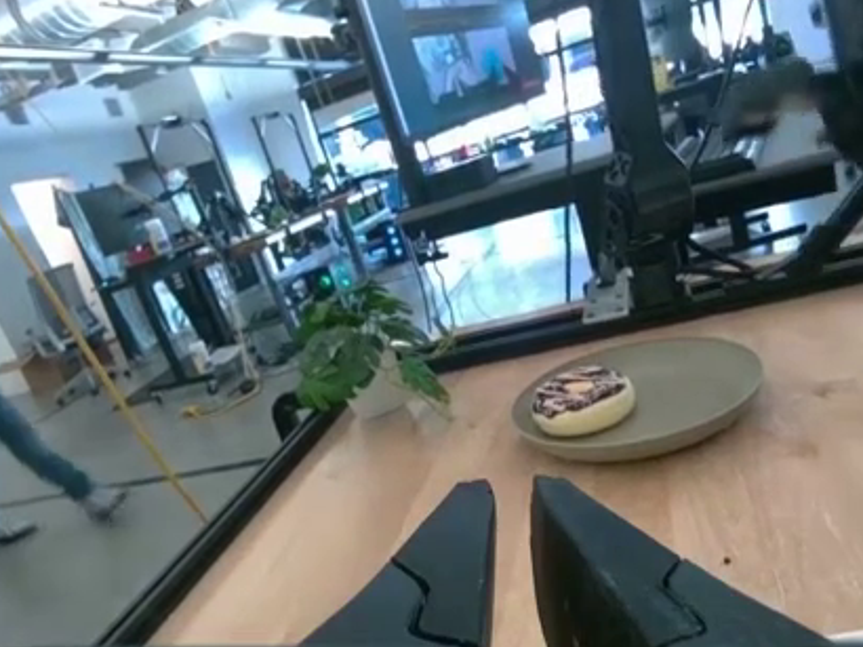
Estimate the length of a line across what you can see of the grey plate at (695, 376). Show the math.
True size ≈ 18.9 cm
Opposite edges: (516, 425), (762, 376)
Size in pixels = sqrt((762 - 516)^2 + (425 - 376)^2) = 251 px
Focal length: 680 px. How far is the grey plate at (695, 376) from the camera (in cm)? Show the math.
Depth = focal length * true size / size in pixels = 680 * 18.9 / 251 = 51.2 cm
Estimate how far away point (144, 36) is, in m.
4.551
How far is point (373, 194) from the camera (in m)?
4.507
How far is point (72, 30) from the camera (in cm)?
424.2
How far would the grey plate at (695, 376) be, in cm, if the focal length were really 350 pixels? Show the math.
Depth = focal length * true size / size in pixels = 350 * 18.9 / 251 = 26.4 cm
